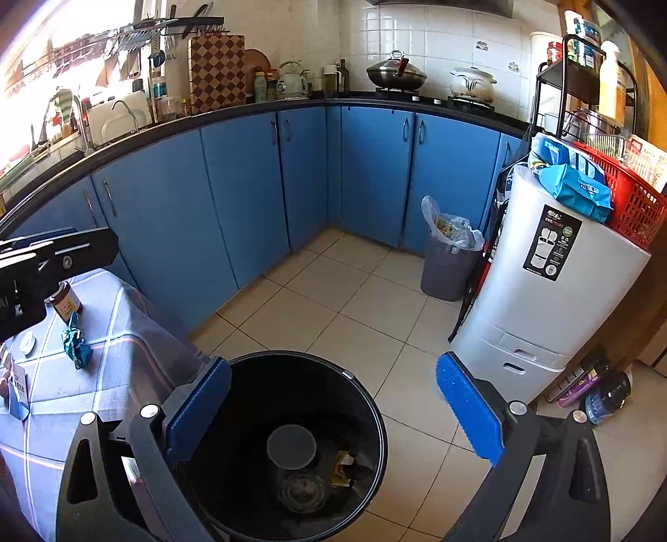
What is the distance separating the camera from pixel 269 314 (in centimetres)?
103.8

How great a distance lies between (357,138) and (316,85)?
0.58 m

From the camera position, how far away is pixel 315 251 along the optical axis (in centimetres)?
137.5

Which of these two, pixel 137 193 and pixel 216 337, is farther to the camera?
pixel 216 337

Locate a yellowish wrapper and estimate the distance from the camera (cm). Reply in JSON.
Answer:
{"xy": [344, 467], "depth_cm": 34.6}

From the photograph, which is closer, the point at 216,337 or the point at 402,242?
the point at 216,337

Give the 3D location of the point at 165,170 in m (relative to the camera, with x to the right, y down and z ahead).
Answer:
(-0.497, -0.333, 0.586)

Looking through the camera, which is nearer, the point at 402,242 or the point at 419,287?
the point at 419,287

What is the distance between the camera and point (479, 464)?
550mm

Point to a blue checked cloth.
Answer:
(104, 334)

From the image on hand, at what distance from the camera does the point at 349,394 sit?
26.8 cm

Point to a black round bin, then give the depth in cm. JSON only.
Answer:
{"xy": [367, 400], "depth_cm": 24.0}

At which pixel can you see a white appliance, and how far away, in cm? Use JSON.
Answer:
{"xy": [542, 292], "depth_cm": 38.3}

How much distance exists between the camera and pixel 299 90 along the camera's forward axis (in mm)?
1141

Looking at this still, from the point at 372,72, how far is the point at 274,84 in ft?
1.97

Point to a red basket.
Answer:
(630, 209)

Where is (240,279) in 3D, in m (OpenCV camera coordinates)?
(-0.403, -0.014, 1.067)

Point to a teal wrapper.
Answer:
(76, 340)

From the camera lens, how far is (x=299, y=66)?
108.4cm

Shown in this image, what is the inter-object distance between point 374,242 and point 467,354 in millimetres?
940

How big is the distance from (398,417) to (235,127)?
1108mm

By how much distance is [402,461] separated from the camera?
1.957ft

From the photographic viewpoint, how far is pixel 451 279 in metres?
1.00
